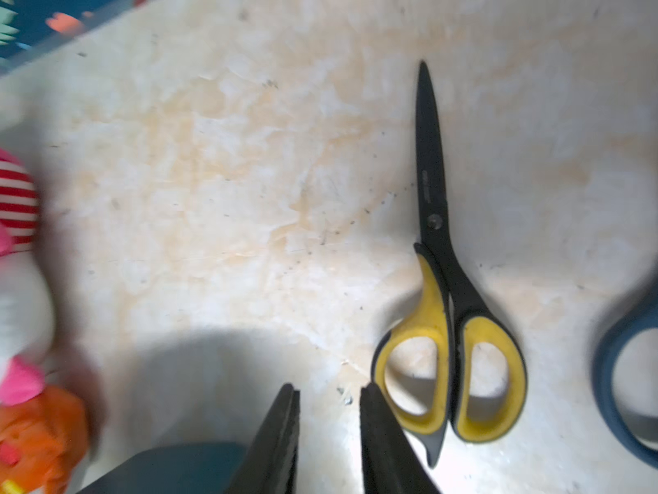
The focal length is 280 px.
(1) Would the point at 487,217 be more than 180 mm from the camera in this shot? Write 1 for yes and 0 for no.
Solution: 0
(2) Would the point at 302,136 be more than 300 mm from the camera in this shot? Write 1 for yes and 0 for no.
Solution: 0
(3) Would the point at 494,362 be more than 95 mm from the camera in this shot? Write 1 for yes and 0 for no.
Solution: 1
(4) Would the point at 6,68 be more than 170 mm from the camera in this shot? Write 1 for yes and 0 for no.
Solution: 1
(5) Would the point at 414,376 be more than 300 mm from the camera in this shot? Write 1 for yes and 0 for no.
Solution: 0
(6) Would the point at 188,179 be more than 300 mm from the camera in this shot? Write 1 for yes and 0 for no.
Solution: 0
